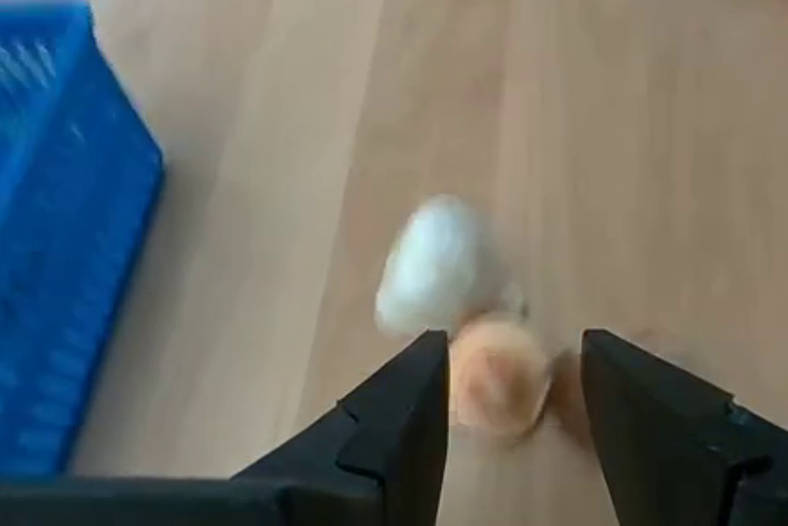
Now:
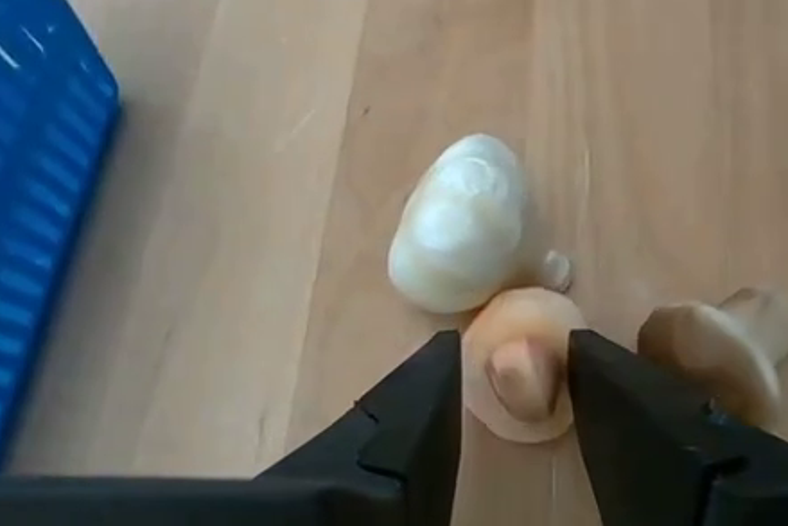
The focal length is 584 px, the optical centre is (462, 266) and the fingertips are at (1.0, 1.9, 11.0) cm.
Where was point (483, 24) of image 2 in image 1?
[461, 103]
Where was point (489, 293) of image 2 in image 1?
[453, 323]
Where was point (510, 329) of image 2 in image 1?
[476, 348]
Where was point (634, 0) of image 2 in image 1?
[584, 85]
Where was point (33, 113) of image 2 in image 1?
[100, 184]
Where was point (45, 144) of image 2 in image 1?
[108, 206]
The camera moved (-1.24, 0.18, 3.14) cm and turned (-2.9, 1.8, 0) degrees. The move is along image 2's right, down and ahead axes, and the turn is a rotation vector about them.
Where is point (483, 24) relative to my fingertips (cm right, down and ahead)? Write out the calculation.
Match in image 1: (461, 103)
Lens distortion: small
With the camera's turn undone = (461, 103) rotated by (2.9, -1.8, 0) degrees = (442, 71)
Parallax in y = 71 - 24 = 47 px
Pixels from centre = 71 - 266 = -195 px
Depth = (focal length · move down - pixels from centre · move ahead) / parallax = (584 · 0.18 - (-195) · 3.14) / 47 = (105.12 - (-612.3)) / 47 = 717.42 / 47 = 15.3 cm
Right of the camera = (x - centre x) · depth / focal length = (483 - 462) · 15.3 / 584 = 0.6 cm
Down from the camera = (y - centre y) · depth / focal length = (24 - 266) · 15.3 / 584 = -6.3 cm
Offset = (right, down, depth) - fingertips = (0.6, -6.3, 15.3) - (1.0, 1.9, 11.0) = (-0.4, -8.2, 4.3) cm
Would the fingertips close on that exact spot? no
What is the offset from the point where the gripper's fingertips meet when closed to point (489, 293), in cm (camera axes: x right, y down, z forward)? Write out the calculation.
Match in image 1: (453, 323)
Lens distortion: small
With the camera's turn undone = (453, 323) rotated by (2.9, -1.8, 0) degrees = (435, 293)
Parallax in x = 435 - 489 = -54 px
Pixels from centre = 435 - 462 = -27 px
Depth = (focal length · move right - pixels from centre · move ahead) / parallax = (584 · (-1.24) - (-27) · 3.14) / (-54) = (-724.16 - (-84.78)) / (-54) = -639.38 / (-54) = 11.8 cm
Right of the camera = (x - centre x) · depth / focal length = (489 - 462) · 11.8 / 584 = 0.5 cm
Down from the camera = (y - centre y) · depth / focal length = (293 - 266) · 11.8 / 584 = 0.5 cm
Offset = (right, down, depth) - fingertips = (0.5, 0.5, 11.8) - (1.0, 1.9, 11.0) = (-0.5, -1.4, 0.8) cm
Would the fingertips close on that exact spot? maybe
